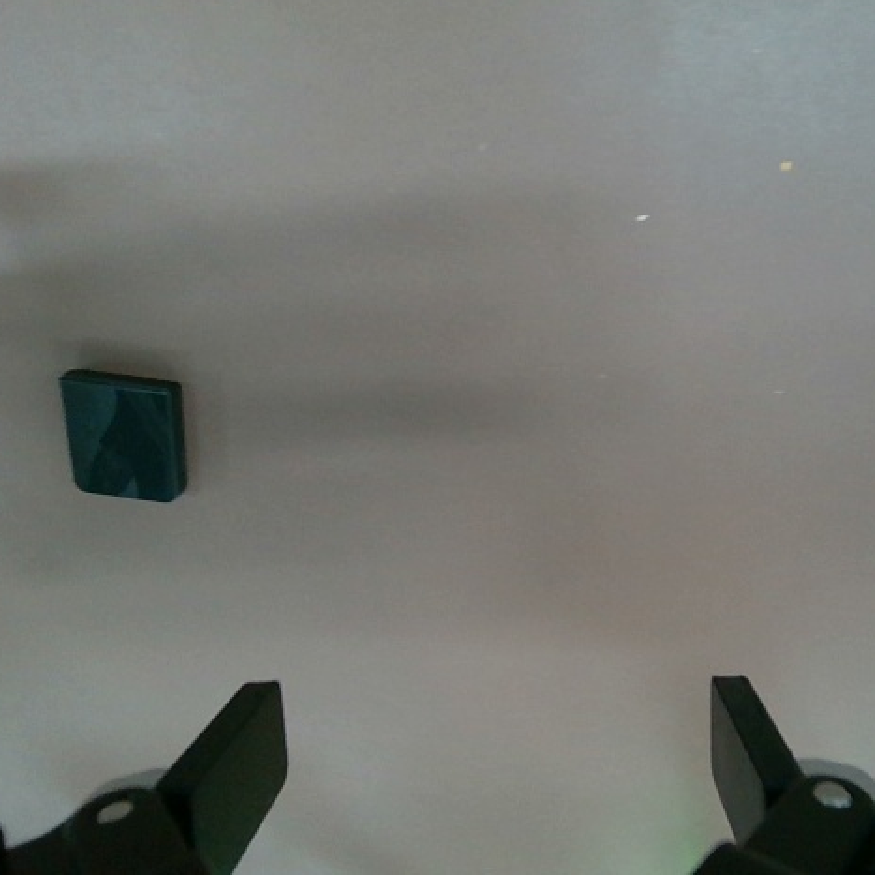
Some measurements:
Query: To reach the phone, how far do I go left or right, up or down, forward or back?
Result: 25.8 centimeters left, then 1.8 centimeters up, then 31.1 centimeters forward
